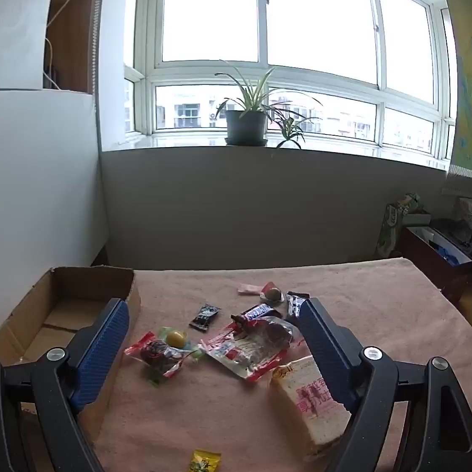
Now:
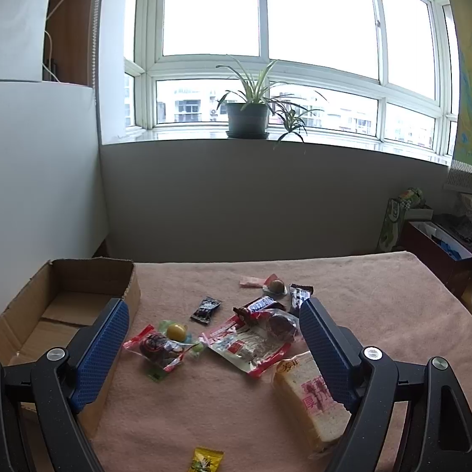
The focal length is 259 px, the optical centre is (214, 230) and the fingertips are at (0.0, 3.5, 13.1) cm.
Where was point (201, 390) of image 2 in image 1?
[200, 395]
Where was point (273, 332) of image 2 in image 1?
[269, 339]
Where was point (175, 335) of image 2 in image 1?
[174, 341]
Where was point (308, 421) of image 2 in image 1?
[302, 425]
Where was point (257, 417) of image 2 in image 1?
[254, 420]
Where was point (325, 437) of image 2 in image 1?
[319, 440]
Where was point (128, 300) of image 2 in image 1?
[129, 305]
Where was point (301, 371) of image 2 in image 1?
[296, 376]
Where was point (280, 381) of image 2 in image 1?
[275, 387]
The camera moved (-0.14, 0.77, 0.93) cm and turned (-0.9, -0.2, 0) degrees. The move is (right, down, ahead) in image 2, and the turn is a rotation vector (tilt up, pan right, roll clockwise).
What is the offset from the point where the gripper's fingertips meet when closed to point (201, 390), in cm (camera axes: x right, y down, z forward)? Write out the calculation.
Same point in image 1: (200, 395)
Lens distortion: too large to triangulate
Estimated depth ≈ 24.3 cm
Right of the camera ≈ -1.3 cm
Down from the camera ≈ 17.4 cm
Offset = (right, down, depth) − fingertips = (-1.3, 17.4, 24.3) − (0.0, 3.5, 13.1) = (-1.3, 13.9, 11.2) cm
Between the fingers? no
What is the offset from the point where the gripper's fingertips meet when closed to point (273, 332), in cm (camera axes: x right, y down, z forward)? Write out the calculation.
Same point in image 1: (269, 339)
Lens distortion: too large to triangulate
Estimated depth ≈ 30.2 cm
Right of the camera ≈ 7.5 cm
Down from the camera ≈ 12.8 cm
Offset = (right, down, depth) − fingertips = (7.5, 12.8, 30.2) − (0.0, 3.5, 13.1) = (7.5, 9.3, 17.1) cm
Between the fingers? no
